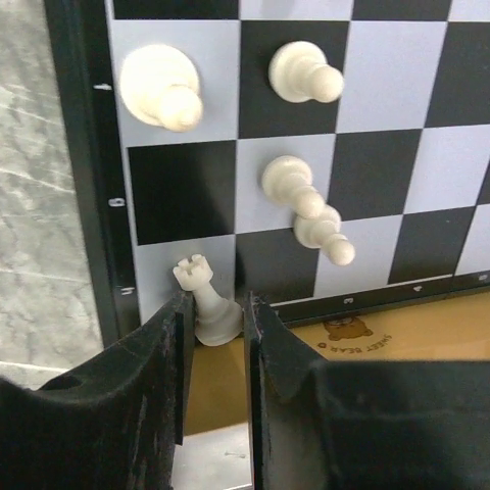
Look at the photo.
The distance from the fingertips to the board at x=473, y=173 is 0.102 m.
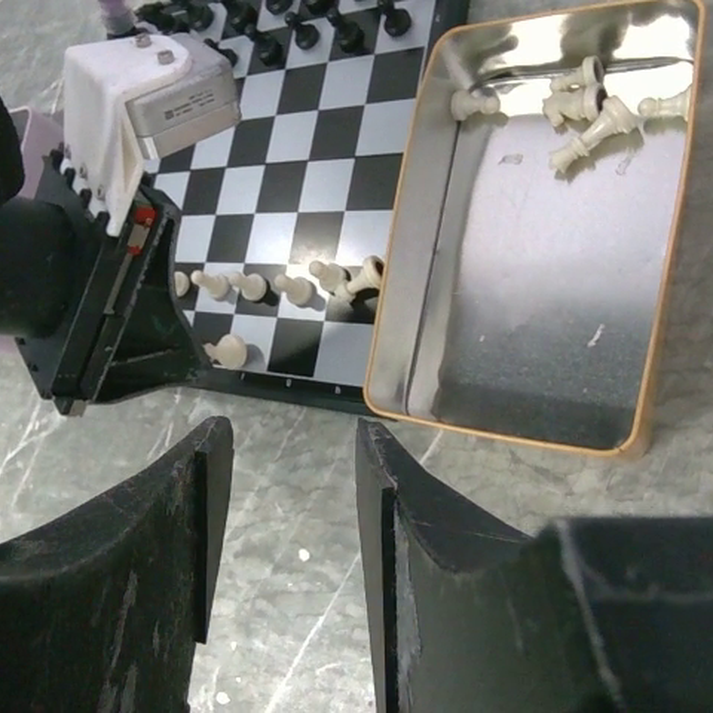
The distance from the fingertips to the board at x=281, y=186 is 0.268 m.
